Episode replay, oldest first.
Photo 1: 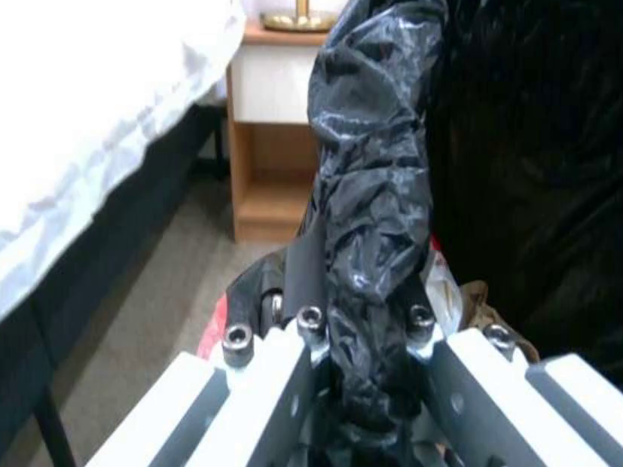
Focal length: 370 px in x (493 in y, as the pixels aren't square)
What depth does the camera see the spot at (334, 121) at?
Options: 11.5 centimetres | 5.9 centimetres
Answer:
11.5 centimetres
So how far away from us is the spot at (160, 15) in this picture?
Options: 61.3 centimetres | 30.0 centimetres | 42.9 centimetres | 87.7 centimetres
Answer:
61.3 centimetres
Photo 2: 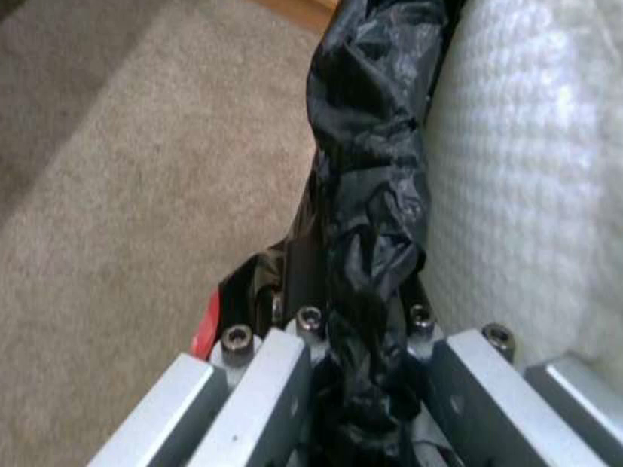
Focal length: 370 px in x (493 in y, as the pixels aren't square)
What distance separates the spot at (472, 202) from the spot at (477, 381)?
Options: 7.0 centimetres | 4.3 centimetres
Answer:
7.0 centimetres
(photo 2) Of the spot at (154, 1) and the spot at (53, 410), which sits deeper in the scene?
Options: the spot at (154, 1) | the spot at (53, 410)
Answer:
the spot at (154, 1)
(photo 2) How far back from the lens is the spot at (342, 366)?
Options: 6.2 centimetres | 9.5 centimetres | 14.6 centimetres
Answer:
9.5 centimetres
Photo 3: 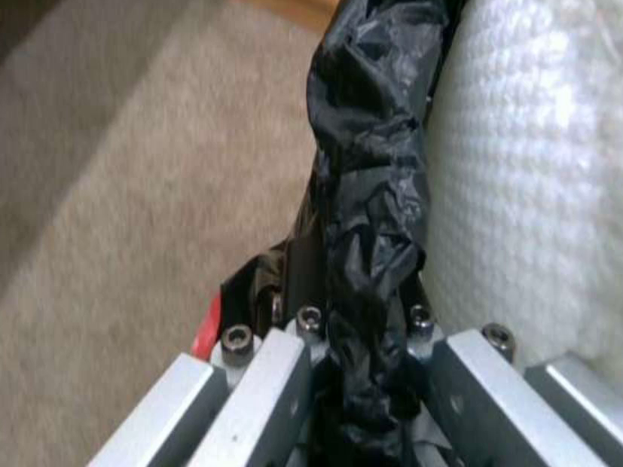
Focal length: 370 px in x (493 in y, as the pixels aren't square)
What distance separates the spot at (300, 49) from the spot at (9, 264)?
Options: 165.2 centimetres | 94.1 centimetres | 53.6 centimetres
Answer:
53.6 centimetres
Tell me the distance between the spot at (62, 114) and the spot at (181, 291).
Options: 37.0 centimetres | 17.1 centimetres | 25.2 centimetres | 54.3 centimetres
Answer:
25.2 centimetres
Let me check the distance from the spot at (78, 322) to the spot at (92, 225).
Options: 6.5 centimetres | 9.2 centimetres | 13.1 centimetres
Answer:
9.2 centimetres
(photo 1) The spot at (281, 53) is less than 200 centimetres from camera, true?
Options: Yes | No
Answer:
Yes
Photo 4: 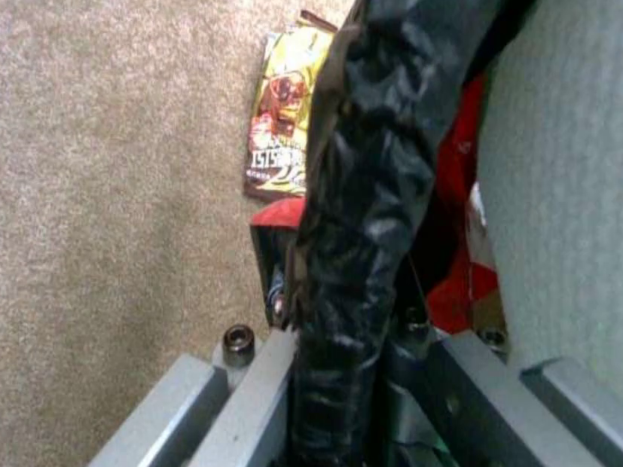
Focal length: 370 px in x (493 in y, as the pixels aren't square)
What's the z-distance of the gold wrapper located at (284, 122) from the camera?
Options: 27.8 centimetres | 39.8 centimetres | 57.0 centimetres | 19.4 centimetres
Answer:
39.8 centimetres
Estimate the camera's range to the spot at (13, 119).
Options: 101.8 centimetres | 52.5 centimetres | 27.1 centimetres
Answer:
27.1 centimetres
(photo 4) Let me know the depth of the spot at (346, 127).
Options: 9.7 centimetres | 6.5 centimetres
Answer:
6.5 centimetres
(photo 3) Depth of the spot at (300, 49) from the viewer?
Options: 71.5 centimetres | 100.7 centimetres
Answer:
71.5 centimetres
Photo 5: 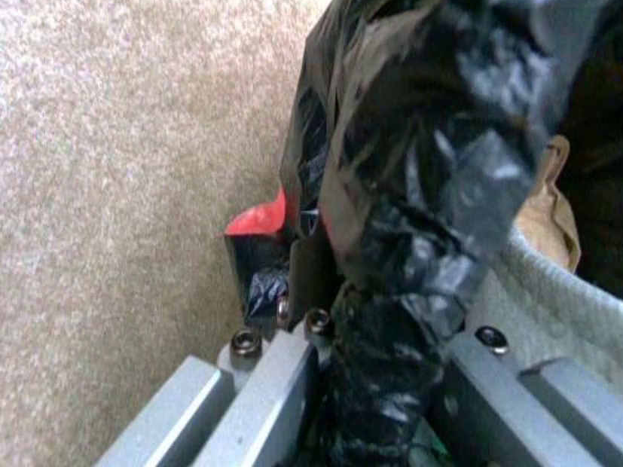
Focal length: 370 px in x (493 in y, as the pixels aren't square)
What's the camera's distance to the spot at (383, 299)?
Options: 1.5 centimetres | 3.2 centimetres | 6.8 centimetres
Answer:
6.8 centimetres
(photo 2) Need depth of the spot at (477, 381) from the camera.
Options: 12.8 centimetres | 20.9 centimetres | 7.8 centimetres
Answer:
7.8 centimetres
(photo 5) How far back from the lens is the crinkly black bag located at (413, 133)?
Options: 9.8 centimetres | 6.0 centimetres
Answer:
6.0 centimetres
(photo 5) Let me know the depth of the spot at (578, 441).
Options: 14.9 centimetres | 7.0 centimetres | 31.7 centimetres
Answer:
7.0 centimetres
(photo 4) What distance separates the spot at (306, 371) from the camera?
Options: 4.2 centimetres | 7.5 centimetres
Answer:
7.5 centimetres
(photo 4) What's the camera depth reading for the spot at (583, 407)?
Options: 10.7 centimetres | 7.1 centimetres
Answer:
7.1 centimetres
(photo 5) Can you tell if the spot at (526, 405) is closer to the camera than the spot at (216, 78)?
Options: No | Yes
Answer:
Yes
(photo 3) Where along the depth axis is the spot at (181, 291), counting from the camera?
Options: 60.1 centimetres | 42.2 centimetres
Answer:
42.2 centimetres
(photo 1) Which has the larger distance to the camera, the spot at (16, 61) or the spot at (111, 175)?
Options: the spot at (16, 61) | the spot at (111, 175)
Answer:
the spot at (111, 175)
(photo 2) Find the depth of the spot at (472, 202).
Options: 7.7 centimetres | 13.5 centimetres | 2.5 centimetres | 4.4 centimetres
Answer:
13.5 centimetres
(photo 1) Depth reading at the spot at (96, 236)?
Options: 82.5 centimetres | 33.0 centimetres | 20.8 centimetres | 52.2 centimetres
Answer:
52.2 centimetres
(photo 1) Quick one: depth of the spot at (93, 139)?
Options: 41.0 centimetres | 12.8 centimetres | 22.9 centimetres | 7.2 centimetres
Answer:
41.0 centimetres
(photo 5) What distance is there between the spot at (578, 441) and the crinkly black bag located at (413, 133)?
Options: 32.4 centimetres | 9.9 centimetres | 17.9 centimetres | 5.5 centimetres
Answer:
5.5 centimetres
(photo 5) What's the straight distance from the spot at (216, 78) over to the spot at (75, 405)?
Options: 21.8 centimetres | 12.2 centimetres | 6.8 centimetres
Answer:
21.8 centimetres
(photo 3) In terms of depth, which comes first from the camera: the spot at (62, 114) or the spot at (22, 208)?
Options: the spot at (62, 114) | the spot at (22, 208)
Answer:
the spot at (22, 208)
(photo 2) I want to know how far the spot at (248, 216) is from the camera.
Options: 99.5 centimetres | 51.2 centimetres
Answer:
51.2 centimetres
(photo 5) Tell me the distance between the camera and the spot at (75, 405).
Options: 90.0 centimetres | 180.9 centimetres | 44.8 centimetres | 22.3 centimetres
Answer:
22.3 centimetres
